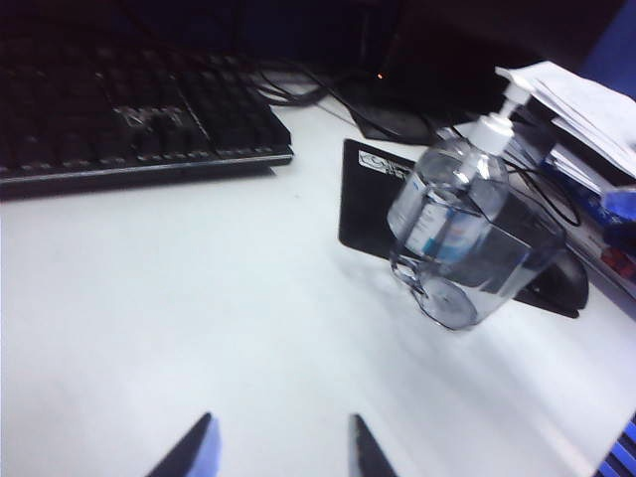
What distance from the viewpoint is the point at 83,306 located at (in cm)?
26.3

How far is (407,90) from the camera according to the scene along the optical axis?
61.7 cm

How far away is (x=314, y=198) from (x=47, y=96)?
22.6 cm

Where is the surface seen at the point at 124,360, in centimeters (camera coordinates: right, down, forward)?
(-11.0, 6.6, 24.8)

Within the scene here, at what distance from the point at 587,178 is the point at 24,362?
1.735ft

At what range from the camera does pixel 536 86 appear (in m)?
0.533

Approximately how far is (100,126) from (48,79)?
0.201ft

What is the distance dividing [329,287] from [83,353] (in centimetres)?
17.0

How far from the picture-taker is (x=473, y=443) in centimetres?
29.0

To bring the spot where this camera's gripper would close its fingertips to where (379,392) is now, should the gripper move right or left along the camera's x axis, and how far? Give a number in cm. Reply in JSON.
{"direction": "right", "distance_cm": 4.3}

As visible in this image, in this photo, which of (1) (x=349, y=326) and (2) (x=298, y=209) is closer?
(1) (x=349, y=326)

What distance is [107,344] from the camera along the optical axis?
251 millimetres

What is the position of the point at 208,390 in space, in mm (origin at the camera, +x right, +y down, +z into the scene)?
(-66, 84, 252)

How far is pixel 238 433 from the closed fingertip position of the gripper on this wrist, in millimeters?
164

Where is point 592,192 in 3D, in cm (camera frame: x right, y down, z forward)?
(29.9, -5.3, 50.9)

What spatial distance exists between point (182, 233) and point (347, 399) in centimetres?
16.8

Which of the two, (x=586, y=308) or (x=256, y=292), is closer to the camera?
(x=256, y=292)

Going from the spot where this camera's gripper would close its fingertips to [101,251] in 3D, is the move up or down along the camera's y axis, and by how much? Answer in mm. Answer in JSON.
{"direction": "up", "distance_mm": 30}

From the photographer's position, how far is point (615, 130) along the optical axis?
53.0cm

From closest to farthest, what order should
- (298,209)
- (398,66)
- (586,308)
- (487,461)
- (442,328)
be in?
(487,461)
(442,328)
(298,209)
(586,308)
(398,66)

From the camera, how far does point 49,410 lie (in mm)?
216

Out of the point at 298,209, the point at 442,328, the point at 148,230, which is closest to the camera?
the point at 148,230

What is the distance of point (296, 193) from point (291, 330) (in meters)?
0.163

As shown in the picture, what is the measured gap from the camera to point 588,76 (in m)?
0.696

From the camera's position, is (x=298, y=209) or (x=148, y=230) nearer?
(x=148, y=230)

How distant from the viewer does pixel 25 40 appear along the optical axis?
0.358m

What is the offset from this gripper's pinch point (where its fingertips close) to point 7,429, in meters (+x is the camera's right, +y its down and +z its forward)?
(-0.135, 0.048, 0.109)
